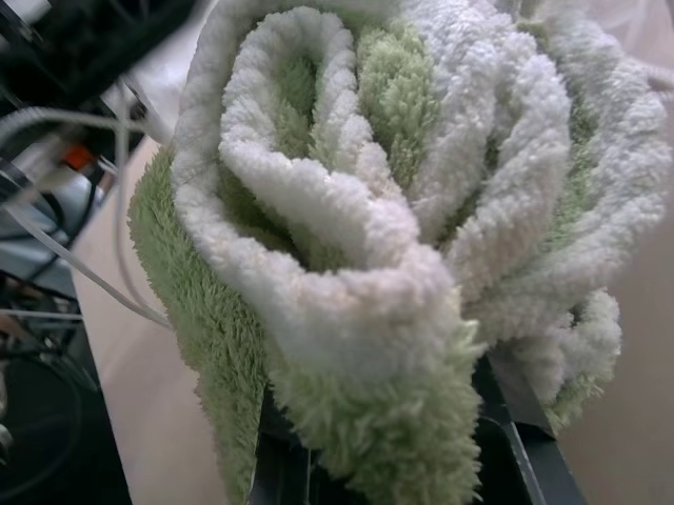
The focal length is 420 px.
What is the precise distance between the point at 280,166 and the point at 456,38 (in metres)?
0.04

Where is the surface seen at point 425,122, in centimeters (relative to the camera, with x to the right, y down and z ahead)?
(1.5, -2.0, 6.3)

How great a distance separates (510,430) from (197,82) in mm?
77

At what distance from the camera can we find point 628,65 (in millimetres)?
64

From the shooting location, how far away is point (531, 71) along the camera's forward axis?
0.06 metres

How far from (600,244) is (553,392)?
3.1 centimetres

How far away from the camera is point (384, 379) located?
0.05 meters

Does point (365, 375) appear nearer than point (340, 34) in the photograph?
Yes

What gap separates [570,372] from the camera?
0.272 feet

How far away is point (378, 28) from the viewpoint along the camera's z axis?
75 millimetres

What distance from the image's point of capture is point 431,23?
7.0 cm

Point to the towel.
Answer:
[379,210]

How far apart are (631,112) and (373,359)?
55 mm

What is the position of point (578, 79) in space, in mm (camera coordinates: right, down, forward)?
(43, -30, 70)

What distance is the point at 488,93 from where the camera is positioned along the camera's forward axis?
0.06 metres

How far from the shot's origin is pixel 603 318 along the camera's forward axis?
0.08 m
